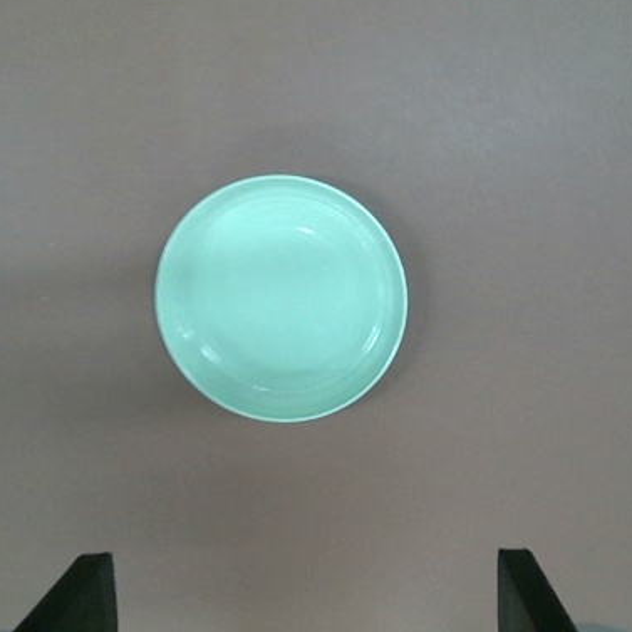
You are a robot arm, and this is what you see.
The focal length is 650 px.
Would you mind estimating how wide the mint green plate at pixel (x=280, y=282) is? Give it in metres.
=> 0.199
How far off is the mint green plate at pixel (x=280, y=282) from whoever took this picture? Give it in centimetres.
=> 53.0
